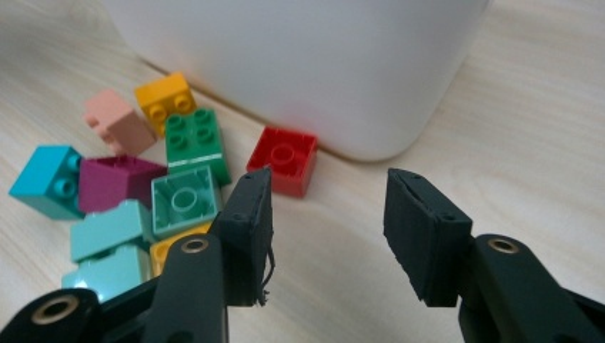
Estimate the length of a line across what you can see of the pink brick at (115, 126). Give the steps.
Physical size ≈ 2.4 cm
Opposite edges: (102, 138), (133, 110)
Apparent size = sqrt((133 - 102)^2 + (138 - 110)^2) = 42 px
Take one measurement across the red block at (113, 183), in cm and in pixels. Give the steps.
Physical size ≈ 3.7 cm
Opposite edges: (79, 186), (150, 181)
Apparent size = sqrt((150 - 79)^2 + (186 - 181)^2) = 71 px
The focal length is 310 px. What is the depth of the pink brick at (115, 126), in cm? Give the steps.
Distance = focal length * physical size / apparent size = 310 * 2.4 / 42 = 17.7 cm
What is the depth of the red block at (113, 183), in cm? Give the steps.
Distance = focal length * physical size / apparent size = 310 * 3.7 / 71 = 16.2 cm
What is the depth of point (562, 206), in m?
0.170
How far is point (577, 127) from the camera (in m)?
0.200
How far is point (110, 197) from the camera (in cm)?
16.2
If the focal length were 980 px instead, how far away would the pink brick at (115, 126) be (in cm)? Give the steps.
Distance = focal length * physical size / apparent size = 980 * 2.4 / 42 = 56.0 cm
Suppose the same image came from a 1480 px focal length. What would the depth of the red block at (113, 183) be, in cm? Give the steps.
Distance = focal length * physical size / apparent size = 1480 * 3.7 / 71 = 77.1 cm
